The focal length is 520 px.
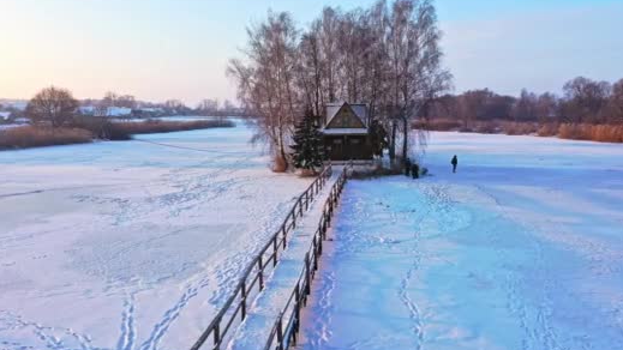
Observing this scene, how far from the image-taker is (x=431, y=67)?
33.7 m

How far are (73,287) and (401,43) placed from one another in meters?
27.1

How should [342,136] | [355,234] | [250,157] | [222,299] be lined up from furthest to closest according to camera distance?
1. [250,157]
2. [342,136]
3. [355,234]
4. [222,299]

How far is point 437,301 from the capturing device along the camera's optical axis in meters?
10.5

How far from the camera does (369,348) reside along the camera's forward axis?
8279mm

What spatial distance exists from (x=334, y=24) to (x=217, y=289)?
92.4 ft

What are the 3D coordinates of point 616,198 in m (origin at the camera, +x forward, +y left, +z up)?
(24.08, -14.30, -1.10)

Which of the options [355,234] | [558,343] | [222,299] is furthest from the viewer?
[355,234]

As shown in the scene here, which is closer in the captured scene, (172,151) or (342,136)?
(342,136)

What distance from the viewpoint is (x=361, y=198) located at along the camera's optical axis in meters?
23.1

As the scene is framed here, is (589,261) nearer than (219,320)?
No

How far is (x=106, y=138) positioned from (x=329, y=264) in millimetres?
70619

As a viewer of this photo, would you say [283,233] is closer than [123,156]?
Yes

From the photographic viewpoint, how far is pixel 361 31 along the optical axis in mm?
35386

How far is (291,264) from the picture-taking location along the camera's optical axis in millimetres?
11299

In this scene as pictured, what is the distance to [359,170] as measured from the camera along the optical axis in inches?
1239

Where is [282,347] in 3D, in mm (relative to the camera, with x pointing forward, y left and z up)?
(6951, 387, -2315)

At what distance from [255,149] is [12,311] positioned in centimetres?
4821

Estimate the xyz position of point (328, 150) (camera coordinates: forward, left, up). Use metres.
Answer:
(33.50, -1.08, 1.58)

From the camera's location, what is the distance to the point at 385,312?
32.2 ft

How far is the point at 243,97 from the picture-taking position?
3593cm

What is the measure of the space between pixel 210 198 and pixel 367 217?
9.44m

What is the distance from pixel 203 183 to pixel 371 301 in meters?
21.7
